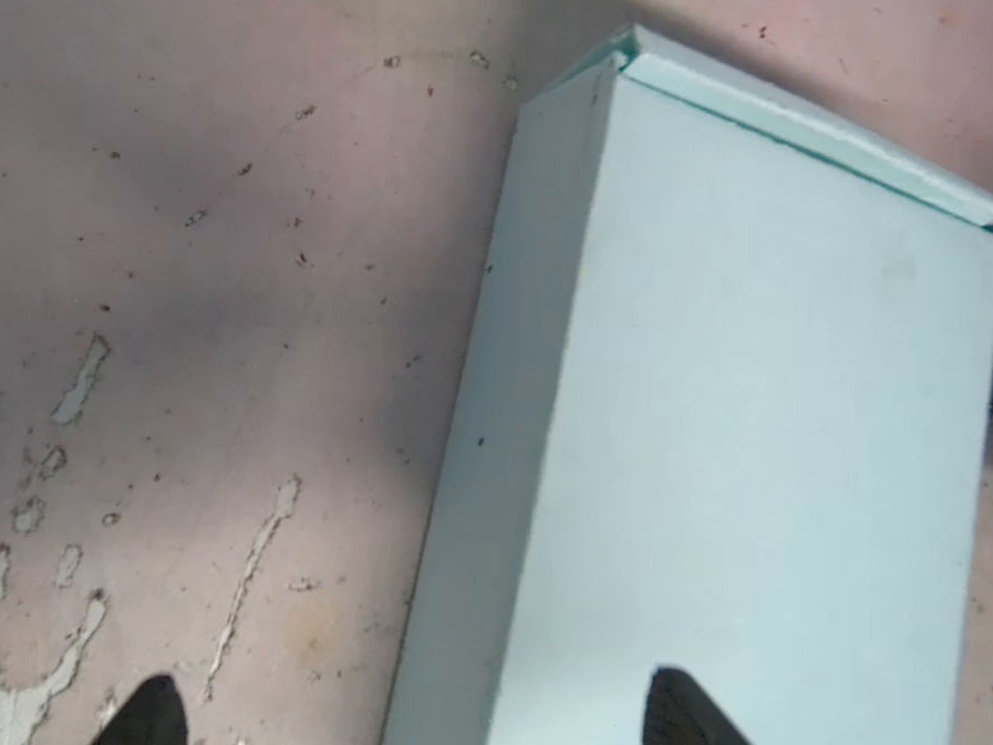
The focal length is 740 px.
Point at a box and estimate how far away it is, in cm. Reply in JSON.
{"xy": [707, 502], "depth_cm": 13.7}
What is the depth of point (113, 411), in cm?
14.5
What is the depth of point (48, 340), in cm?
14.2
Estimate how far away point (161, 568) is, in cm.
14.6
